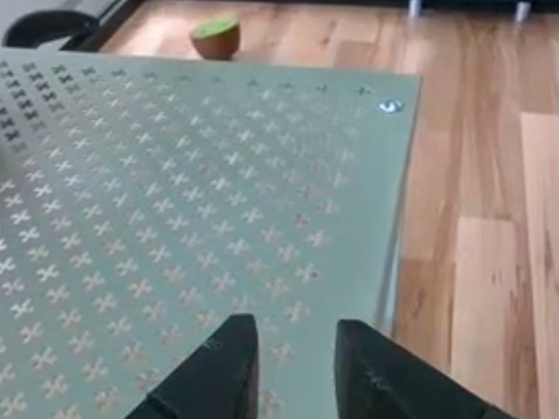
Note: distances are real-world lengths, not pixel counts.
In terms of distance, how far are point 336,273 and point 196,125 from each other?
0.10m

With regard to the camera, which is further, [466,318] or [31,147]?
[466,318]

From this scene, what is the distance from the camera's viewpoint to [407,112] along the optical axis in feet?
0.88

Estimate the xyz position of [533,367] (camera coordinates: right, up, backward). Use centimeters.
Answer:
(13.5, -8.4, -35.6)

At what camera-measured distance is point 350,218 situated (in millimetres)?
220

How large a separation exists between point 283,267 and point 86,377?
6.7cm

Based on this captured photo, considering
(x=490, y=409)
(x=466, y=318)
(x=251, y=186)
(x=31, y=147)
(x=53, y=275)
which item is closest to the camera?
(x=490, y=409)

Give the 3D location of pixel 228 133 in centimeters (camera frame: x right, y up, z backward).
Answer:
(-2.1, 3.0, -26.2)

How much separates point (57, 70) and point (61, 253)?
137 millimetres

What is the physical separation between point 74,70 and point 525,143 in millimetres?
355

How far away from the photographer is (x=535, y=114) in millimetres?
552

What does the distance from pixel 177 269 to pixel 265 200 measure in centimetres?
4.3

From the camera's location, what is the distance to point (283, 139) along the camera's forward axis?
0.844 ft

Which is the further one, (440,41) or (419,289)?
(440,41)

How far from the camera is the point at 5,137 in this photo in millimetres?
265

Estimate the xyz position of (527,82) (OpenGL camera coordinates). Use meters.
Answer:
(0.215, 0.110, -0.594)

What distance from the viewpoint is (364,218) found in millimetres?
220

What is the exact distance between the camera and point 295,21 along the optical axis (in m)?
0.71

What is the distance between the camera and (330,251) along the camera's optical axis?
20.7 centimetres

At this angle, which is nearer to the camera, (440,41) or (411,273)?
(411,273)

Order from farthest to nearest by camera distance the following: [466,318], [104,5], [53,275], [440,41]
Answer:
[104,5]
[440,41]
[466,318]
[53,275]

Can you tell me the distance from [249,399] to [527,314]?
1.114 feet

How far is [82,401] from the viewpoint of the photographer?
0.535ft
